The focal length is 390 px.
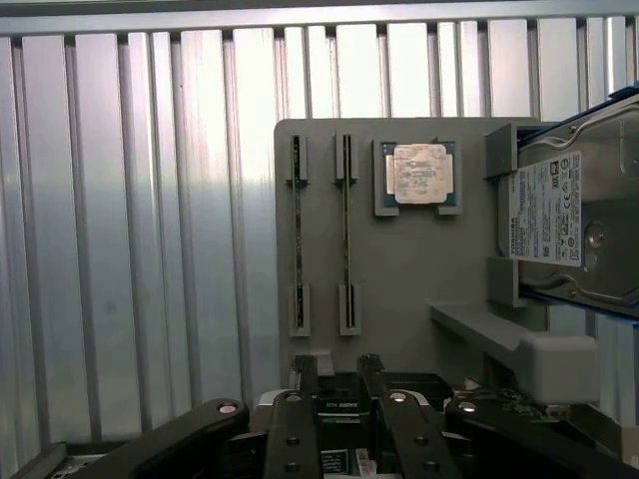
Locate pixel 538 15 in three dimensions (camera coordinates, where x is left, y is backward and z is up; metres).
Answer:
(-0.173, -0.306, 0.180)

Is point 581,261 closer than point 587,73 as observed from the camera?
Yes

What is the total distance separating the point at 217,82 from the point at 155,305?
178mm

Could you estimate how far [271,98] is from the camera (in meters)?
0.301

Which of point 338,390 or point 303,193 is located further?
point 303,193

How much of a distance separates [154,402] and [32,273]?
0.136 metres

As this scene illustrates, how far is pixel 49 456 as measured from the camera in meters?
0.277

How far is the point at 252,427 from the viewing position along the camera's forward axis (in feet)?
0.326

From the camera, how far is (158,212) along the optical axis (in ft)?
0.986

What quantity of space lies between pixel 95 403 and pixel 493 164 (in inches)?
13.86

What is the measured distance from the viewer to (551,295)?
23.7 centimetres

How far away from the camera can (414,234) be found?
0.297 m

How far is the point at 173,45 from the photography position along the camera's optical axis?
301 mm

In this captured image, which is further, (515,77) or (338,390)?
(515,77)

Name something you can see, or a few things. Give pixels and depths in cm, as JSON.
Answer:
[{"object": "ram", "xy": [346, 226], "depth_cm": 28.7}]

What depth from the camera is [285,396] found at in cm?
10.8

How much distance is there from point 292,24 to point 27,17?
0.201 m

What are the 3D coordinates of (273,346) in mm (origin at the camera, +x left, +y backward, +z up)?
(35, -303, -79)
